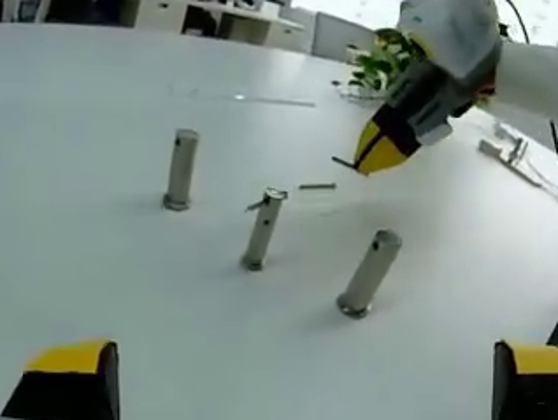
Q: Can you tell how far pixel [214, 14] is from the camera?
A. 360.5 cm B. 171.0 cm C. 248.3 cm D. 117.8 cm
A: A. 360.5 cm
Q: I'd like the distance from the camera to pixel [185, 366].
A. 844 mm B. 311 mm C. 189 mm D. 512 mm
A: C. 189 mm
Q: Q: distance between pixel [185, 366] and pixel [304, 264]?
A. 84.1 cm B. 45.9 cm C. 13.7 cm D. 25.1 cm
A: C. 13.7 cm
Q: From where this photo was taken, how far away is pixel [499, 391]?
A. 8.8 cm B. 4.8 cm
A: A. 8.8 cm
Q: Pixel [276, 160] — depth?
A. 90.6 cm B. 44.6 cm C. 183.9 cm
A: B. 44.6 cm
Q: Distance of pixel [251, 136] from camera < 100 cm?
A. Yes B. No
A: A. Yes
